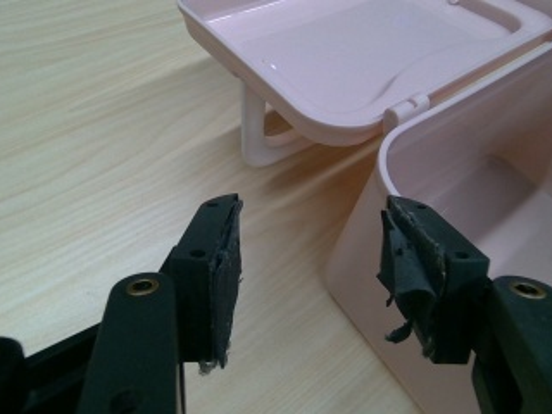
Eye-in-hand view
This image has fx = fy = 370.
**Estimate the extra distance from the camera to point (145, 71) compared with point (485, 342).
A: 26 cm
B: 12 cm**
A

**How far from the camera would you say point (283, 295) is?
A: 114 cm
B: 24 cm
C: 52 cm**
B

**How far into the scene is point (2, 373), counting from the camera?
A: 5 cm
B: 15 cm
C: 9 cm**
A

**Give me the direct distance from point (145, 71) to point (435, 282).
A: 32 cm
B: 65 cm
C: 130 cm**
A

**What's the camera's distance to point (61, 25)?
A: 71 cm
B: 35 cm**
B

